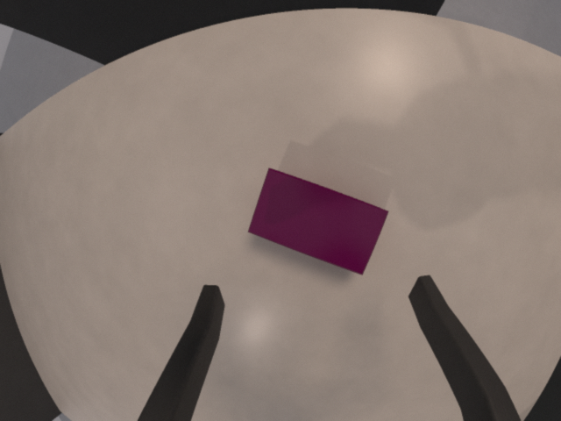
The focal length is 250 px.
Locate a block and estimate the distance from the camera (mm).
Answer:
[317, 221], 149 mm

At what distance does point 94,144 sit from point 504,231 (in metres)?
0.402

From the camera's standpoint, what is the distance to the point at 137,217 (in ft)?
0.686

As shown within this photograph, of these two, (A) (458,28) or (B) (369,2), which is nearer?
(A) (458,28)

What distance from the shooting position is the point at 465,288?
159 mm

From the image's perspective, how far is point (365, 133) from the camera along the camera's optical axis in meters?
0.165

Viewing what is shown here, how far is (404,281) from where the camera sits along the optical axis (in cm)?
16.9

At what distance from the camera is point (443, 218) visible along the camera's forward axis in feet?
0.521

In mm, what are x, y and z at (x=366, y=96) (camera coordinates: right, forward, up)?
(62, 162, 82)

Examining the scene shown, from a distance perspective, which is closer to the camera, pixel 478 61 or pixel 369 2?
pixel 478 61

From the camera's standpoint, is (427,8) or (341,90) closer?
(341,90)

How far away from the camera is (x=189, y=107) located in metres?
0.188

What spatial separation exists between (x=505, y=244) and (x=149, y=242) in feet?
1.027

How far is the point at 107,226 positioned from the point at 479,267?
350 millimetres

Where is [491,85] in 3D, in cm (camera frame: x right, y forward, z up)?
(17.5, 13.7, 10.3)

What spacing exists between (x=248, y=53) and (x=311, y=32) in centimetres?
5.4

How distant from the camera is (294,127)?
174 mm

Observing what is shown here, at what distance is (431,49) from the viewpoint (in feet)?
0.478
